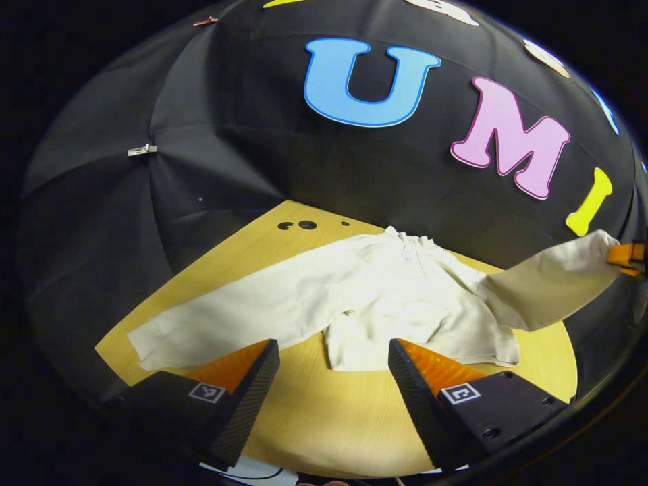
Q1. what is distance of the black cloth wall @ (228, 175) to the camera
A: 240 cm
B: 65 cm
C: 462 cm
D: 125 cm
A1. B

Q2. Please identify which of the surface at (438, 330) and the surface at (367, 398) is nearest the camera.
A: the surface at (438, 330)
B: the surface at (367, 398)
A2. B

Q3. What's the depth to the surface at (247, 246)?
A: 29 cm
B: 50 cm
A3. B

Q4. is the surface at (296, 408) behind the surface at (403, 287) depth-wise
A: Yes
B: No
A4. B

Q5. Estimate the camera's range to the surface at (370, 386).
A: 35 cm
B: 24 cm
C: 49 cm
A5. B

Q6. Not the pixel distance, the real one: how far is the surface at (438, 330) from the black cloth wall @ (228, 175)?
A: 164 cm
B: 77 cm
A6. B

Q7. In three-dimensional space, how far apart are the surface at (296, 408) and the surface at (367, 398)?
A: 10 cm
B: 6 cm
A7. A

Q8. what depth is the surface at (294, 258) at
A: 48 cm
B: 27 cm
C: 86 cm
A8. A

